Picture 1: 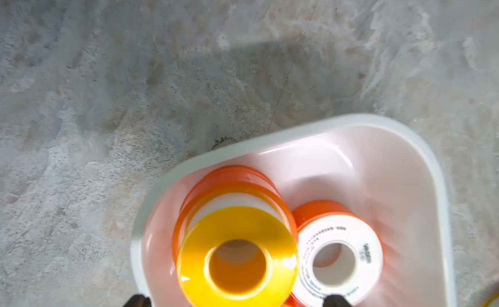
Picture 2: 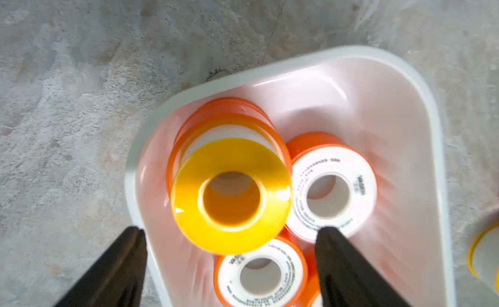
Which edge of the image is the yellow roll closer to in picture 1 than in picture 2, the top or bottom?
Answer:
Bottom.
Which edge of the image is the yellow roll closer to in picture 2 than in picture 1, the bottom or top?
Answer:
Top.
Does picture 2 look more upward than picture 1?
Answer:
No.
